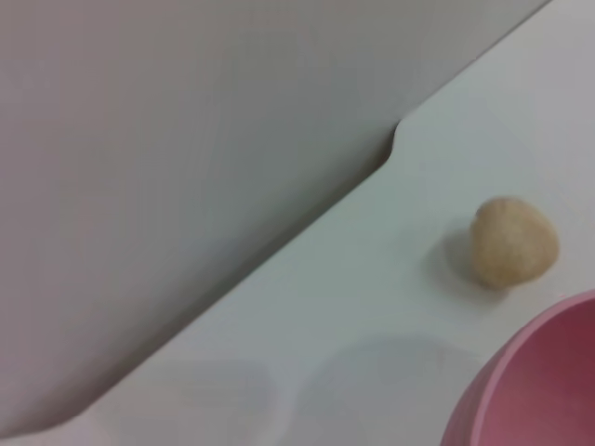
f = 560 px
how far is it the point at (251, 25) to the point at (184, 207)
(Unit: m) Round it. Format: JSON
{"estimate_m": 0.12}

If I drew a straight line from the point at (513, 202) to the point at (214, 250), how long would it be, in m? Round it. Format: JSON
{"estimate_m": 0.21}

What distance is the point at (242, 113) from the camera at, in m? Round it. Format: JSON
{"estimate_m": 0.34}

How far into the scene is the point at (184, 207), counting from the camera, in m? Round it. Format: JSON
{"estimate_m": 0.35}

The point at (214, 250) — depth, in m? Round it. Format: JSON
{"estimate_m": 0.40}

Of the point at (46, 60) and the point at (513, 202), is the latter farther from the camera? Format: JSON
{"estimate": true}

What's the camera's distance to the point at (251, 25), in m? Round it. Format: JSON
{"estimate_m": 0.30}

